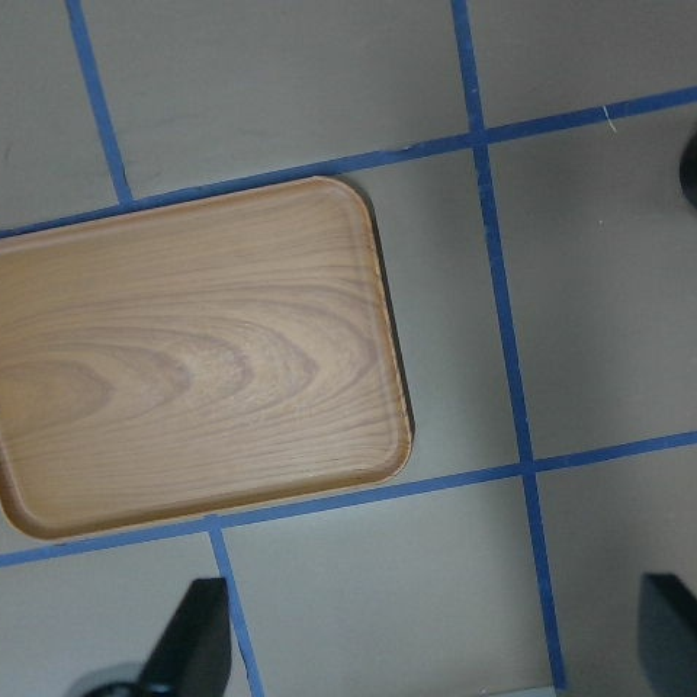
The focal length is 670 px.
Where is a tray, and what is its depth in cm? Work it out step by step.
Location: (188, 359)
Edge pixels: (143, 213), (201, 513)
Span in pixels = √((201 − 143)² + (513 − 213)²) = 306 px
Physical span ≈ 22.4 cm
Depth = focal length × physical span ÷ span in pixels = 670 × 22.4 ÷ 306 = 49.0 cm
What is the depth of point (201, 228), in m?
0.459
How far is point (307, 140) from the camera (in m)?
0.447
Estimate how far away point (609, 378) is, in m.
0.485
